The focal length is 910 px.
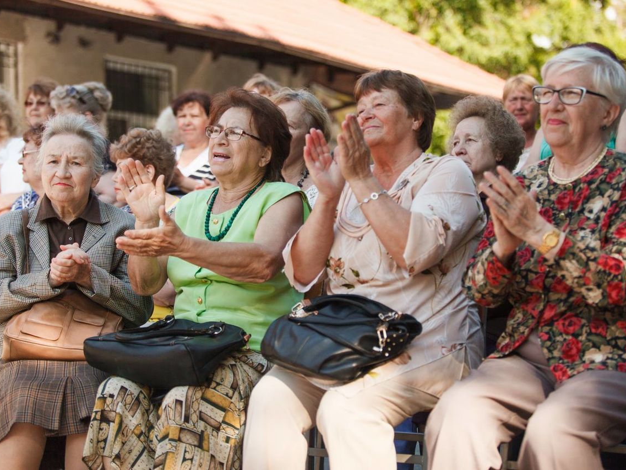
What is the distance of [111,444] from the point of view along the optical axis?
12.3 feet

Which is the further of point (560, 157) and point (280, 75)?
point (280, 75)

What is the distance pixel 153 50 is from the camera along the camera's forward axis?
39.3 feet

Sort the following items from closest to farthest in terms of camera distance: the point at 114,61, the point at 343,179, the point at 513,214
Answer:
1. the point at 513,214
2. the point at 343,179
3. the point at 114,61

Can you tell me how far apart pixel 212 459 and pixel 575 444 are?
57.0 inches

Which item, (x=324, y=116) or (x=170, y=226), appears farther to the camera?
(x=324, y=116)

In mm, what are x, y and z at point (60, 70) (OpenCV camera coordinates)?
(-3053, -1989, 11004)

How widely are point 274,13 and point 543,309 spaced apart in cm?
973

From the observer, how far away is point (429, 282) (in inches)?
145

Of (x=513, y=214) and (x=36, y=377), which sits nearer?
(x=513, y=214)

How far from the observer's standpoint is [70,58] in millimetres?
11121

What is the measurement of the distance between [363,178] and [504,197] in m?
0.66

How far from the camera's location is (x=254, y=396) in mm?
3640

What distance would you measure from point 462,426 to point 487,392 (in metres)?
0.17

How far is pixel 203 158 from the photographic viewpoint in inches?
259

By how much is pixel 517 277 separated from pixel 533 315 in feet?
0.51

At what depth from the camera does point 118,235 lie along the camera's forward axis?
4506mm

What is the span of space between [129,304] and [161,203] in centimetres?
62

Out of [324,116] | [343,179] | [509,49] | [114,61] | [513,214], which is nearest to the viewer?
[513,214]

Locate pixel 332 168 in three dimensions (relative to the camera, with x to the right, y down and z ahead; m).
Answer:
(0.08, -0.28, 3.79)

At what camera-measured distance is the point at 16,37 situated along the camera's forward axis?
10545mm

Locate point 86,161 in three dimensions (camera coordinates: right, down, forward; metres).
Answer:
(-1.12, -0.36, 4.51)

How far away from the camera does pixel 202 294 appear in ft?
13.6
